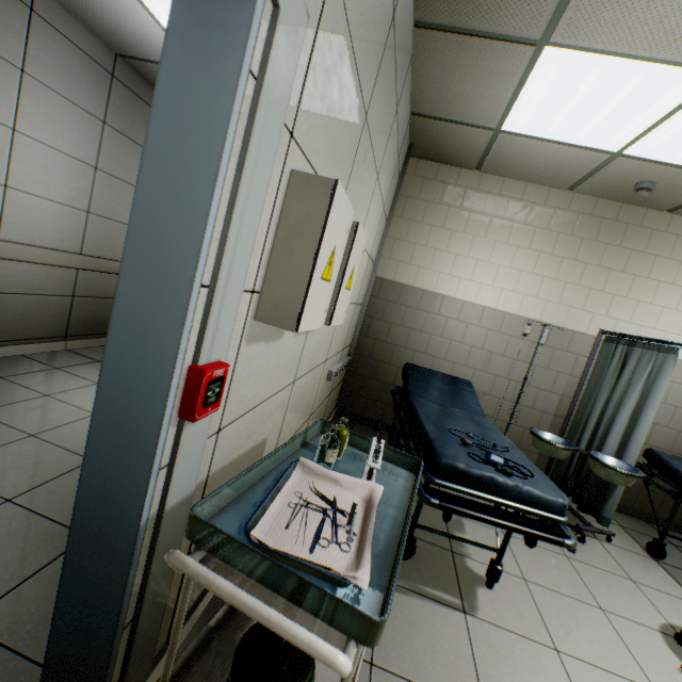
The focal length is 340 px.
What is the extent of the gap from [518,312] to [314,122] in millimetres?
3557

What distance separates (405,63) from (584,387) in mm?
3732

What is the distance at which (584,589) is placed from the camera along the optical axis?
2.41 m

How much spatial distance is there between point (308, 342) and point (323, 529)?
1157 millimetres

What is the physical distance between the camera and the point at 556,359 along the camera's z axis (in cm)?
394

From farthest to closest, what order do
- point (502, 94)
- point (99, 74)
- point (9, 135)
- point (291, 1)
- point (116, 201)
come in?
point (116, 201), point (99, 74), point (9, 135), point (502, 94), point (291, 1)

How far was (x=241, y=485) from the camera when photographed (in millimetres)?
1078

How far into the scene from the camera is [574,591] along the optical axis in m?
2.36

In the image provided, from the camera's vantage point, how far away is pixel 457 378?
11.9 feet

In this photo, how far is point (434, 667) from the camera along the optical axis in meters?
1.57

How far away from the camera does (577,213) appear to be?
12.4ft

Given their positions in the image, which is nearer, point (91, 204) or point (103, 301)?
point (91, 204)

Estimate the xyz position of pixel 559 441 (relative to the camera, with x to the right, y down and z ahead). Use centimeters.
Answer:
(205, 94, 319)

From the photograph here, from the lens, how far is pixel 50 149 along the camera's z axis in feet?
10.8

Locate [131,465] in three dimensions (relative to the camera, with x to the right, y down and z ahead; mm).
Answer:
(-533, 316, 869)

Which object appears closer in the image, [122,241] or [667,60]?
[667,60]

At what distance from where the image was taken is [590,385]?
11.7 feet

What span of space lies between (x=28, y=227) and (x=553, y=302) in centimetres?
553

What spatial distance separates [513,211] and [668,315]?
2007 mm

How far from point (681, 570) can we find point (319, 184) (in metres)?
4.47

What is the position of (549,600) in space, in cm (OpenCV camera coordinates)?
(135, 168, 221)

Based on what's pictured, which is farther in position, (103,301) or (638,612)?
(103,301)

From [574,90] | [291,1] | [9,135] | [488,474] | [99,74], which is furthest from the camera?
[99,74]
